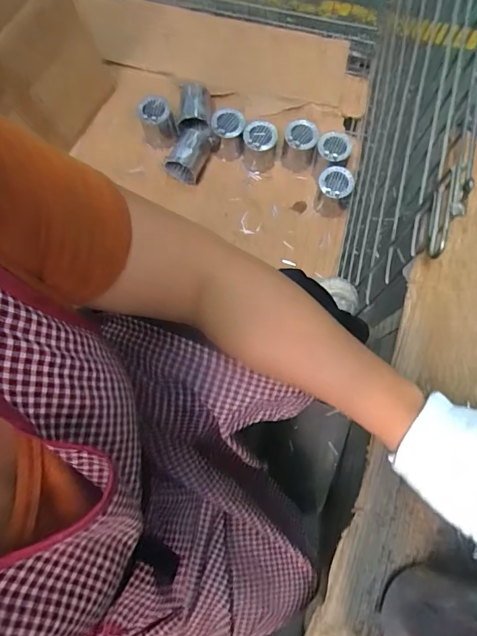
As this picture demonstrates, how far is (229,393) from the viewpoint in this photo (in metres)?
0.435

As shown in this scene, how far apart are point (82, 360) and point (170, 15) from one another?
1.356 m

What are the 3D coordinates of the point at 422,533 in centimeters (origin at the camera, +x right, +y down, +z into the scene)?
(17.4, 20.5, 42.1)

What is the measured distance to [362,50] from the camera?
4.377ft

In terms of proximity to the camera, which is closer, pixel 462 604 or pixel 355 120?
pixel 462 604

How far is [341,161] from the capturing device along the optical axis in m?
1.116

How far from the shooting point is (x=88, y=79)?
1.324 m

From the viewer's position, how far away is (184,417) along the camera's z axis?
0.476 meters

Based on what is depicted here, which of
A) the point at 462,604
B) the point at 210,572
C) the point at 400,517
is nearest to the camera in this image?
the point at 462,604

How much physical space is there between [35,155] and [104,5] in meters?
1.283

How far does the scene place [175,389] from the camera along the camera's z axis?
44.6cm

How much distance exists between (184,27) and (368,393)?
1.334 metres

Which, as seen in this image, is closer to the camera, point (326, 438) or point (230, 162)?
point (326, 438)

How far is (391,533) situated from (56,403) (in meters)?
0.330

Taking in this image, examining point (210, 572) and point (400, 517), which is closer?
point (400, 517)

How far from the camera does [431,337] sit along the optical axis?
458 mm

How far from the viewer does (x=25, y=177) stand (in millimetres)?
252

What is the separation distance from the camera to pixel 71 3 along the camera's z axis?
46.04 inches

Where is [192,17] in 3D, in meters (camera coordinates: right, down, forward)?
(-0.136, -0.884, 1.305)

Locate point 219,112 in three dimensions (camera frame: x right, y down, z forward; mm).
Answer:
(-49, -539, 1167)

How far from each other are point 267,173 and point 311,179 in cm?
12.2

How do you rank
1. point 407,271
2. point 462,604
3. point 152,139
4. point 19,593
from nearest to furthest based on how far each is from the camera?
1. point 19,593
2. point 462,604
3. point 407,271
4. point 152,139

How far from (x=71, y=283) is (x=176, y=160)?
938 millimetres
